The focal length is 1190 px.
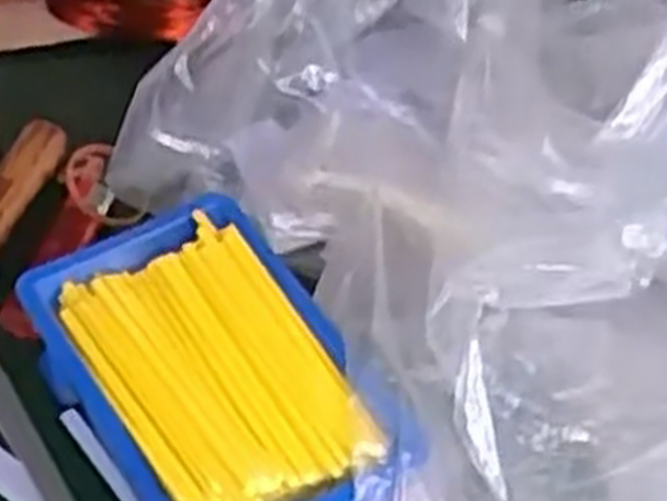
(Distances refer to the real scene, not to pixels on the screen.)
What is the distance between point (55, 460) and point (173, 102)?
6.35 inches

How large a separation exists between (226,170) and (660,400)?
0.21 m

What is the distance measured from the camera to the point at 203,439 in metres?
0.42

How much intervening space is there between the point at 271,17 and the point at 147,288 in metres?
0.12

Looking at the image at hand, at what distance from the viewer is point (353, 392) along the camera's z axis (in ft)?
1.42

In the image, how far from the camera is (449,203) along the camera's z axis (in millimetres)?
496

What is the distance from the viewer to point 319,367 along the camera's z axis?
1.448 feet

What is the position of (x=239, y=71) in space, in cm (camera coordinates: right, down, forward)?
(-4.0, -7.6, 50.6)

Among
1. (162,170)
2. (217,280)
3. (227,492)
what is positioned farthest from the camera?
(162,170)

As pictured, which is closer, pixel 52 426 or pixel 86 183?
pixel 52 426

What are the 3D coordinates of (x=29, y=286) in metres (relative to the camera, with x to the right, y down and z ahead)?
(-0.119, 0.014, 0.456)

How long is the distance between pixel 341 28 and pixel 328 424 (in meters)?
0.21

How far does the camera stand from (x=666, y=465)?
1.405 ft

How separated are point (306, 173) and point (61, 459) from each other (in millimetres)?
157

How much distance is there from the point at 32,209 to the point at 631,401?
0.907 ft

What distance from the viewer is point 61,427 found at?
1.569 feet

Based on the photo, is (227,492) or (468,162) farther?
(468,162)

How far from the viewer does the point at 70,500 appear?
45.5 centimetres

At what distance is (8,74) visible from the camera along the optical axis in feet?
2.03

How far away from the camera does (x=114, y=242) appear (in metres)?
0.48

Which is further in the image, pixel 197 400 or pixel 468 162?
pixel 468 162

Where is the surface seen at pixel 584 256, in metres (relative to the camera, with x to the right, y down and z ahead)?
(0.097, 0.002, 0.485)

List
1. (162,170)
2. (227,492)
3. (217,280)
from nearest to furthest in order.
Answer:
(227,492)
(217,280)
(162,170)
